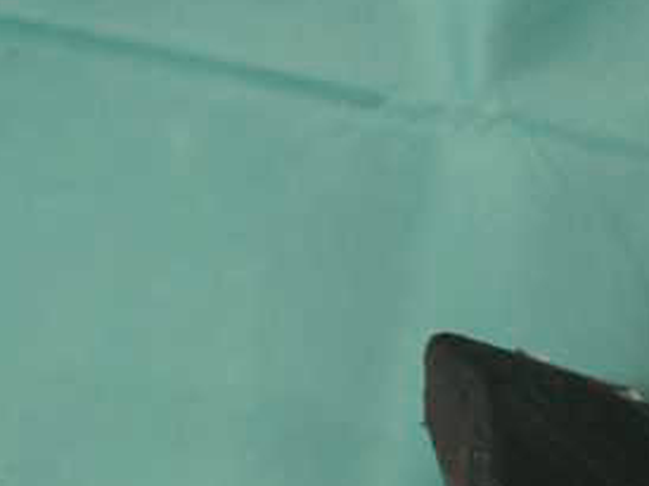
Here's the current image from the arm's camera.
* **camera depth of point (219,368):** 40 centimetres.
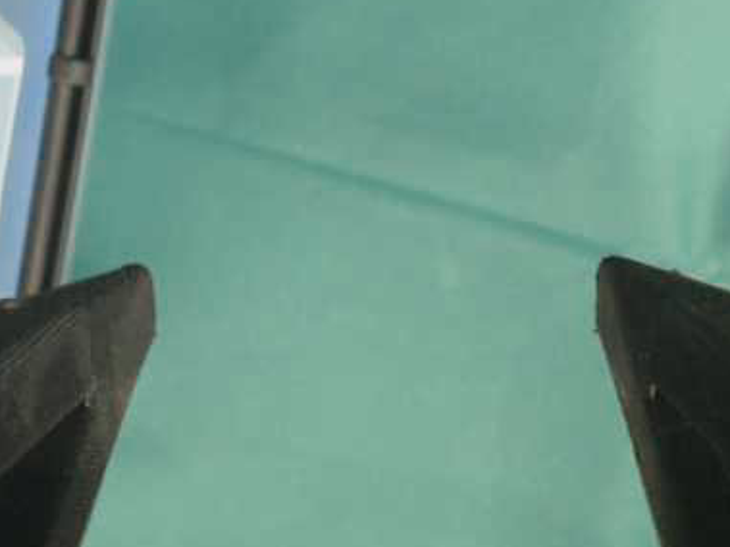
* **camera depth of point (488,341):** 38 centimetres.
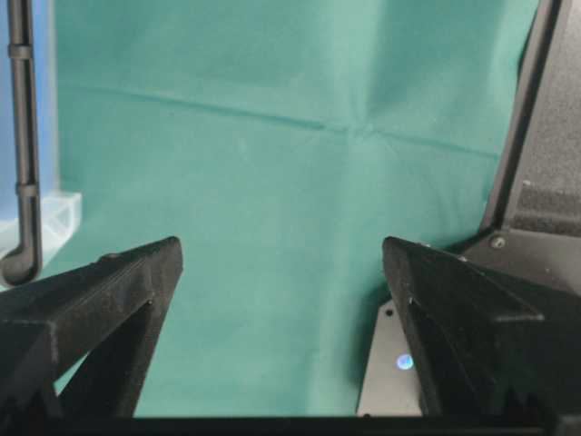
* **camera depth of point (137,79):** 35 centimetres.
